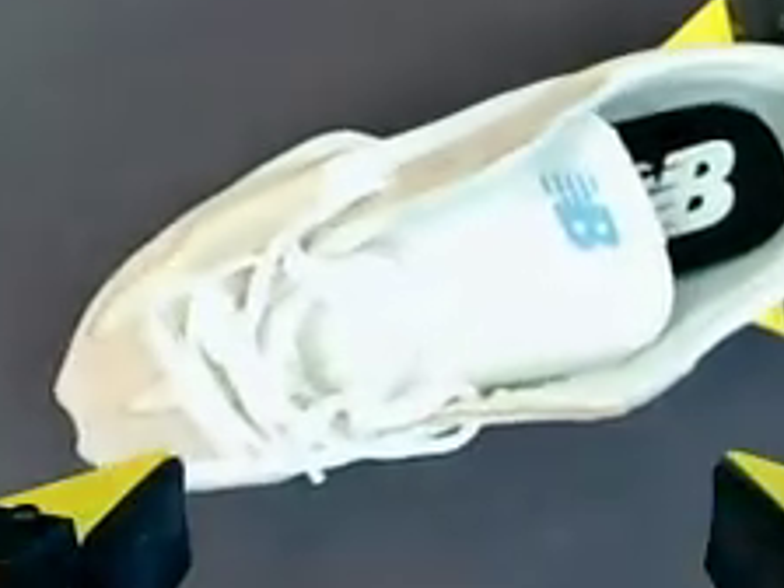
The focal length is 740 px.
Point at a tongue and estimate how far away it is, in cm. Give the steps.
Pixel: (533, 274)
Endpoints: (313, 380), (651, 211)
Size in pixels = √((651 - 313)² + (380 - 211)²) = 378 px
Real size ≈ 10.2 cm
Distance from the camera = focal length × real size / size in pixels = 740 × 10.2 / 378 = 20.0 cm
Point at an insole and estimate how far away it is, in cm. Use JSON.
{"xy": [712, 159], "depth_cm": 25.0}
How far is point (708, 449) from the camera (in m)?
0.284
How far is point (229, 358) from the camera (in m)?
0.198
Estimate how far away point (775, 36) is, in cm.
23.5
